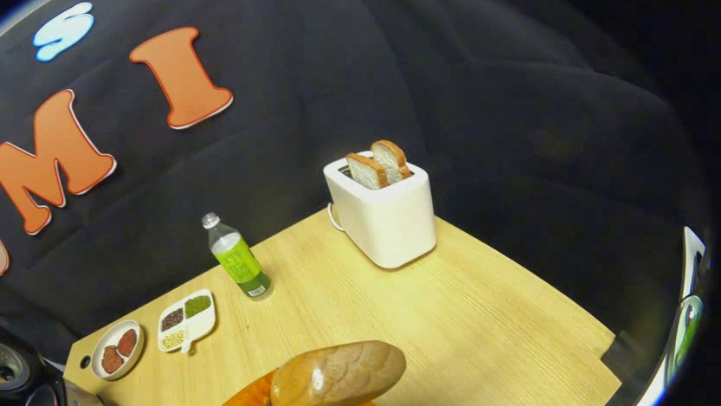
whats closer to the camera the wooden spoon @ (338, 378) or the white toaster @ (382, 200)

wooden spoon

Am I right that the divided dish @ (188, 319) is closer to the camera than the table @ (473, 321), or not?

No.

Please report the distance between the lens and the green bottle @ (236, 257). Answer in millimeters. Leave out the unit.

430

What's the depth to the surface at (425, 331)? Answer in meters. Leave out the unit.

0.345

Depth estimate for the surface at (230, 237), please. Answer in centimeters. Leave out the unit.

43.0

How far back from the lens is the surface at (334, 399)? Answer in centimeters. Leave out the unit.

6.9

